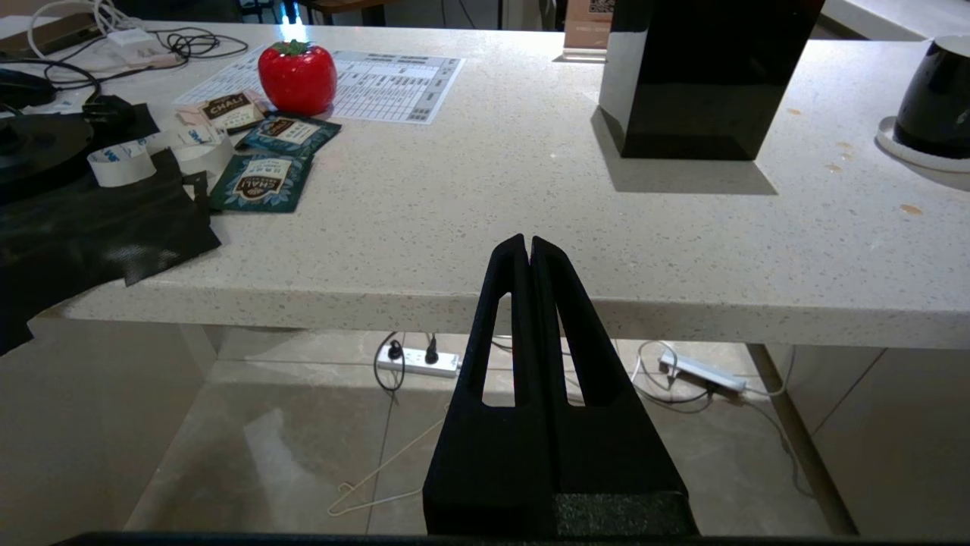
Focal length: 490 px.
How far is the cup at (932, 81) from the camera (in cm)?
44.6
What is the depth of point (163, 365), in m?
1.220
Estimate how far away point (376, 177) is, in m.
0.441
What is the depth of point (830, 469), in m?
1.100
